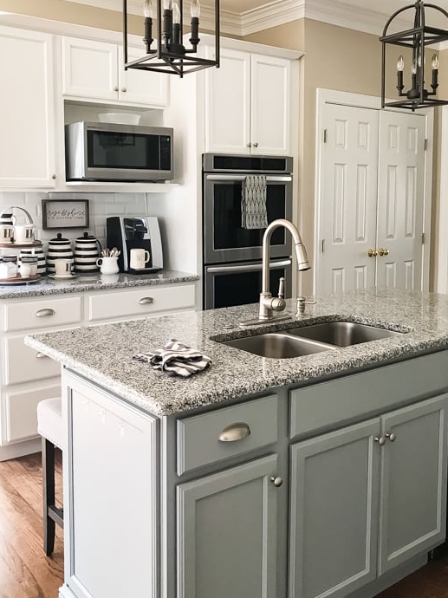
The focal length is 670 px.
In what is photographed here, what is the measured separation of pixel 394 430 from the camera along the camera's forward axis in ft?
7.52

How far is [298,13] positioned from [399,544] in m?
3.56

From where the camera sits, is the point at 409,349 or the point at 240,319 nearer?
the point at 409,349

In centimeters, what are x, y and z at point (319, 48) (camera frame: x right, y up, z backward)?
(66, 174, -465)

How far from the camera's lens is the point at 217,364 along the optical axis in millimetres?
1990

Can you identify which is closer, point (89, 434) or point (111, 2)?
point (89, 434)

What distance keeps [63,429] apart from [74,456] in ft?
0.37

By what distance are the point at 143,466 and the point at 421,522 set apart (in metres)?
1.23

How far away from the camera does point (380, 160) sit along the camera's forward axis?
5.12 metres

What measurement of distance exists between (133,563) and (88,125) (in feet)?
8.69

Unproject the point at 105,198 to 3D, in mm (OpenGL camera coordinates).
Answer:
(-788, 670, -4433)

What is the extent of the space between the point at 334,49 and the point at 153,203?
1696mm

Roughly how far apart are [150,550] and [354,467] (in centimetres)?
76

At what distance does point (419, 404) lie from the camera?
2.38 m

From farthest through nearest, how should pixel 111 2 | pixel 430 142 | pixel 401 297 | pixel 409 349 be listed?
pixel 430 142, pixel 111 2, pixel 401 297, pixel 409 349

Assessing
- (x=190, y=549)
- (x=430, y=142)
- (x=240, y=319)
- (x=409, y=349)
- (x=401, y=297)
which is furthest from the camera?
(x=430, y=142)

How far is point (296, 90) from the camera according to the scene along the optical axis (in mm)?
4594

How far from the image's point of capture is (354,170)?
4.96 metres

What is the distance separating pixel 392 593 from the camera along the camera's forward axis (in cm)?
243

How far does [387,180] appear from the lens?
205 inches

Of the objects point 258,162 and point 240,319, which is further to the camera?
point 258,162

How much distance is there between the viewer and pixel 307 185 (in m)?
4.67

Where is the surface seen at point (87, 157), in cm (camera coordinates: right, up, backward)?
(-77, 81, -380)
